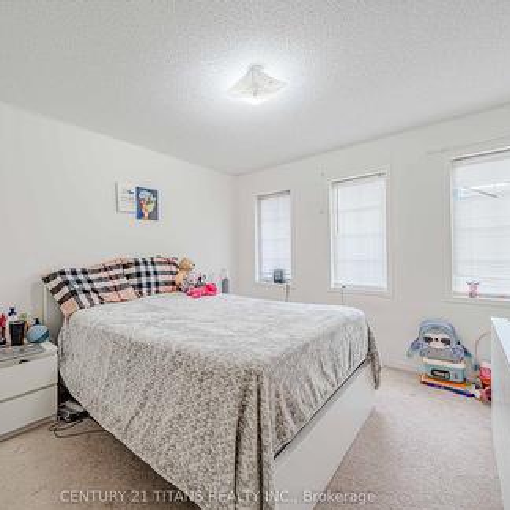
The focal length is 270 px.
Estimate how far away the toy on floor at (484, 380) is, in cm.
238.1
